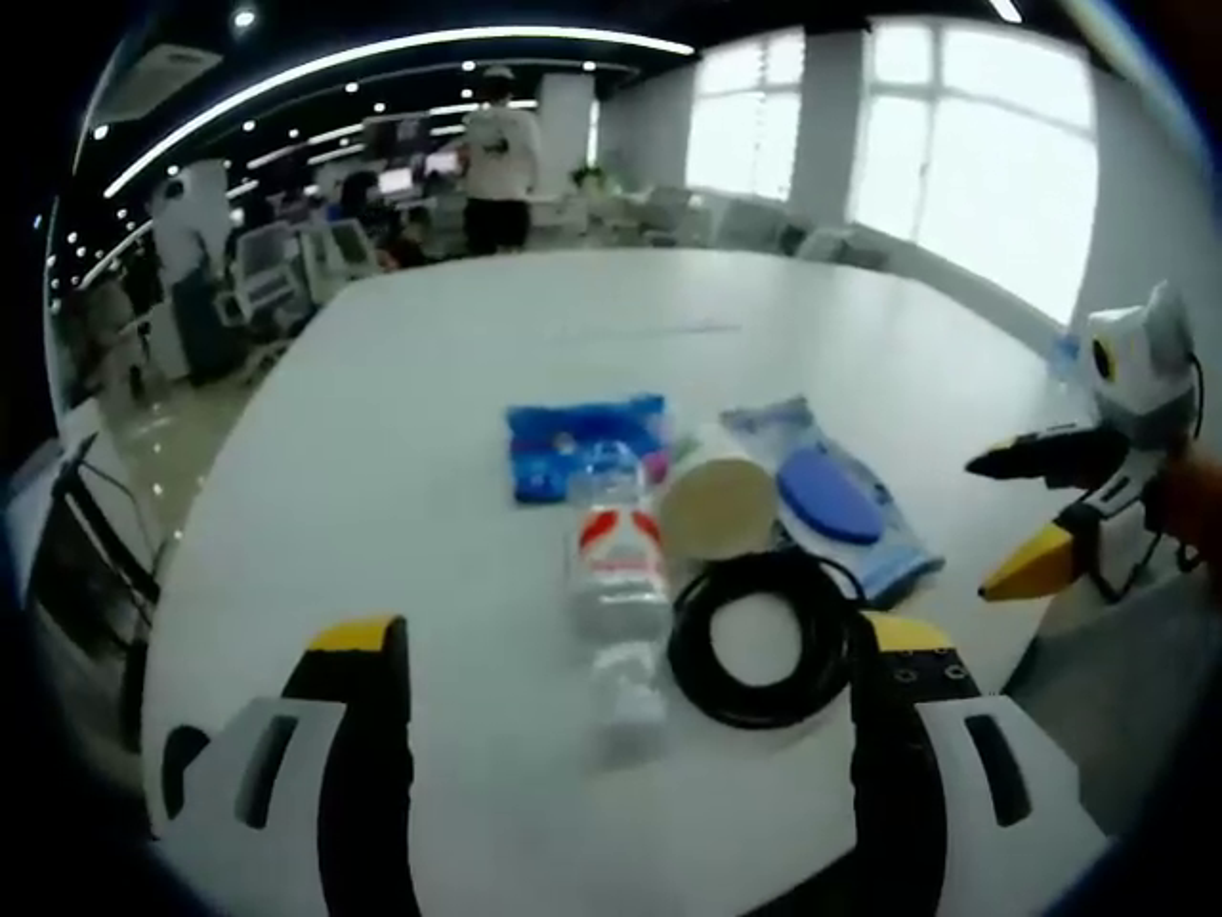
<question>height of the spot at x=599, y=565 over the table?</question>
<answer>about 5.4 cm</answer>
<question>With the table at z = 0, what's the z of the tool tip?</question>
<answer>about 9.7 cm</answer>
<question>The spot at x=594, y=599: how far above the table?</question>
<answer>about 4.9 cm</answer>
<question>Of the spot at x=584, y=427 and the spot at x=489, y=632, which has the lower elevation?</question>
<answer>the spot at x=489, y=632</answer>
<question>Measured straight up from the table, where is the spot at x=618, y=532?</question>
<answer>about 5.5 cm</answer>
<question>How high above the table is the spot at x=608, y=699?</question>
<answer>about 0.0 cm</answer>
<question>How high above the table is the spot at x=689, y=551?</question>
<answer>about 1.9 cm</answer>
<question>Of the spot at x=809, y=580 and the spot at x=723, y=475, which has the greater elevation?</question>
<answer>the spot at x=723, y=475</answer>
